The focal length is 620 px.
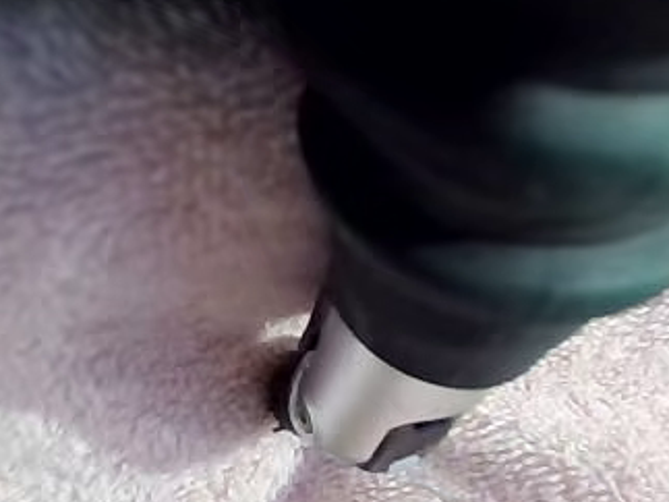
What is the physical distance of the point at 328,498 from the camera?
0.353 feet

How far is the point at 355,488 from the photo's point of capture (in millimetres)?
109

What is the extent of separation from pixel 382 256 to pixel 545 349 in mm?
22

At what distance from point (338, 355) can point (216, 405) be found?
0.030m

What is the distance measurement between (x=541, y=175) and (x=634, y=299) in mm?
21

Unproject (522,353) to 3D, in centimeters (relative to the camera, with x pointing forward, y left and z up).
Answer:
(7.4, -2.1, -1.2)

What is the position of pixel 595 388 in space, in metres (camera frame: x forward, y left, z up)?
(0.107, -0.042, -0.022)

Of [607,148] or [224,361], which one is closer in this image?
[607,148]

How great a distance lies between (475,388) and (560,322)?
1.5 cm

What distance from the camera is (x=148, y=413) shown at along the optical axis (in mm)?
95

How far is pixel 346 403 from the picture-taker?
0.278 ft

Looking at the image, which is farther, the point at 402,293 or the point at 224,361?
the point at 224,361

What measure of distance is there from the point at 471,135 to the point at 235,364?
58mm

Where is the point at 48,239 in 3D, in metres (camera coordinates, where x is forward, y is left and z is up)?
(0.088, 0.043, 0.002)

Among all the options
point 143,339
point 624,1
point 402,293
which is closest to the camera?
point 624,1

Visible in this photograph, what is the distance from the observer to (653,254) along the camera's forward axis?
2.60 inches

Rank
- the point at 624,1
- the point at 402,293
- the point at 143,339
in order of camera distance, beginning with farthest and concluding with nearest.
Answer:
the point at 143,339 → the point at 402,293 → the point at 624,1

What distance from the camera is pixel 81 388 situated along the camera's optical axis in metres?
0.092

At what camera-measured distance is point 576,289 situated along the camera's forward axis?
2.57 inches

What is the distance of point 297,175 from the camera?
0.310 ft

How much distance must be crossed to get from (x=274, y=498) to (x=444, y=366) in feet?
0.156

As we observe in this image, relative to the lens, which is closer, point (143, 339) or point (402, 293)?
point (402, 293)

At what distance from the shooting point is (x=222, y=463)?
10.4 cm
